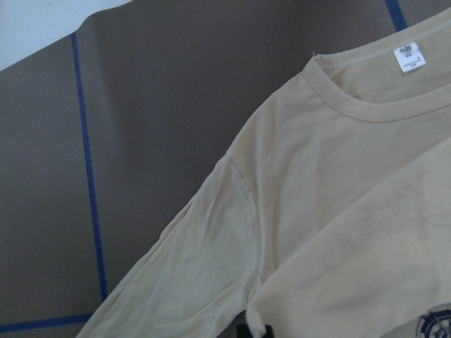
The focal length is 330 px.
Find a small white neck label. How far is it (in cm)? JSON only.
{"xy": [409, 56], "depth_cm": 30.7}
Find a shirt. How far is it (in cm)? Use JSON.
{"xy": [343, 214], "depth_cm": 25.5}
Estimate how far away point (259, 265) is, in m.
0.332
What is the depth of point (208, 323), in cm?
34.4
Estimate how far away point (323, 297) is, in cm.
22.3
